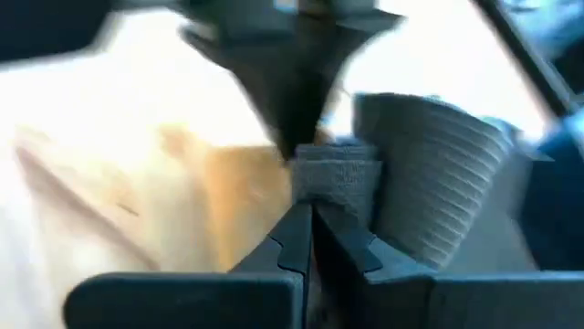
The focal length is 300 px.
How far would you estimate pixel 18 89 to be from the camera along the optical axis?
164mm

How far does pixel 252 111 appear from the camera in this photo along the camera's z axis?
0.701ft

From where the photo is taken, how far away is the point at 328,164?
10.0 cm

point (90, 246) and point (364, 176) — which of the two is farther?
point (90, 246)

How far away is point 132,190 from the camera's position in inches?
6.59

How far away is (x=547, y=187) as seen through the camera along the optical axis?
0.20 meters

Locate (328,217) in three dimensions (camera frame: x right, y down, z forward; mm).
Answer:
(11, 15, 87)

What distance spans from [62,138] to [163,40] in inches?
3.67

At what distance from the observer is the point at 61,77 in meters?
0.17

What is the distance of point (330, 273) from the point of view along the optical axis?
0.08 m

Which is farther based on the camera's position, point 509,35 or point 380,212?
point 509,35

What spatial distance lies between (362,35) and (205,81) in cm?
13.8

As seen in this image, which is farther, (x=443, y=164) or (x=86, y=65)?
(x=86, y=65)

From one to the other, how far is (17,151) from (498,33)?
52.5cm

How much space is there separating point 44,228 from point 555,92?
0.54 meters

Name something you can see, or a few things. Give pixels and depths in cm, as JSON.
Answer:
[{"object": "towel", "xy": [420, 174], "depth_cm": 9.6}]

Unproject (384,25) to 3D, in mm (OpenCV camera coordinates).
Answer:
(33, -49, 103)

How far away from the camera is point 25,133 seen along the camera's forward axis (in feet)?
0.52
